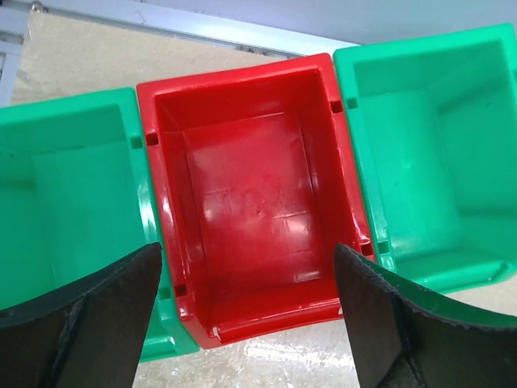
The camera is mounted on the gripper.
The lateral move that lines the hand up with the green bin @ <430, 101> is 6.1 in to the right.
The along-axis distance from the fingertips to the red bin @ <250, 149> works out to 4.9 in.
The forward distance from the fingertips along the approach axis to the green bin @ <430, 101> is 6.4 in.
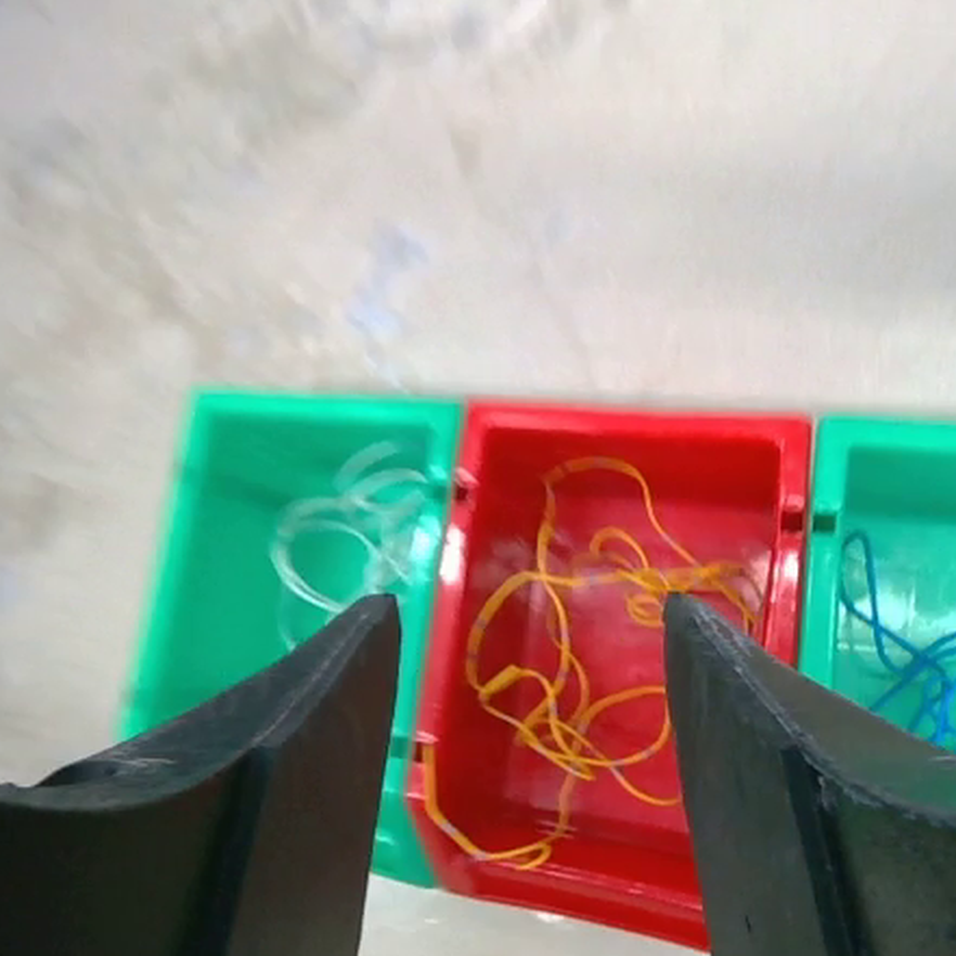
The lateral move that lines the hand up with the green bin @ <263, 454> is 4.6 in to the left.
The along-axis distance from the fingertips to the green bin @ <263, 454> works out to 6.7 in.
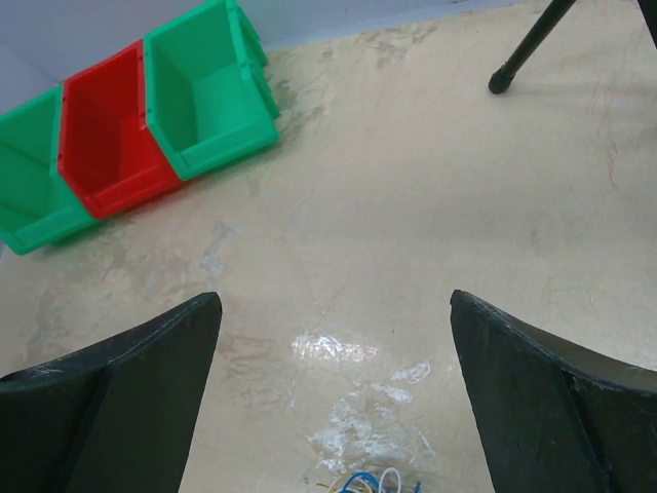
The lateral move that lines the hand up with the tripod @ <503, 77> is 5.9 in to the right.
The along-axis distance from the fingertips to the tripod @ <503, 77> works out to 10.5 in.
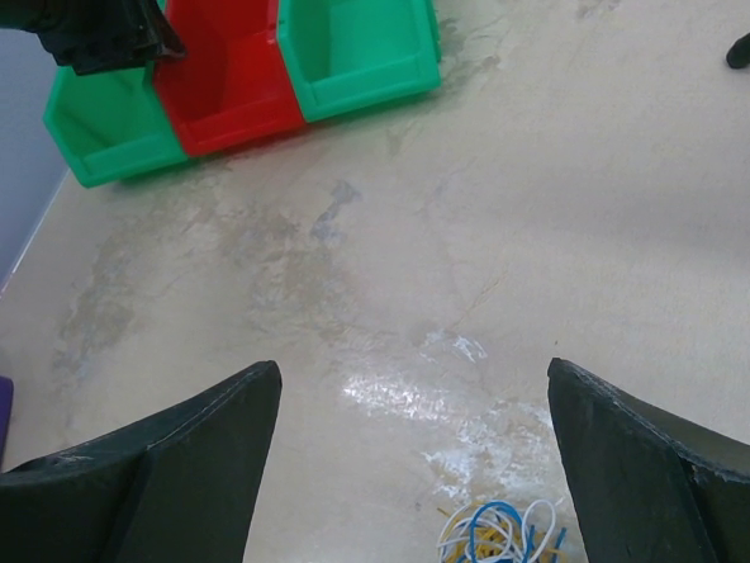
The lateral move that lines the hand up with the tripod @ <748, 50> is 9.0 in to the right.
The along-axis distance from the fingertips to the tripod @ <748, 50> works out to 10.8 in.
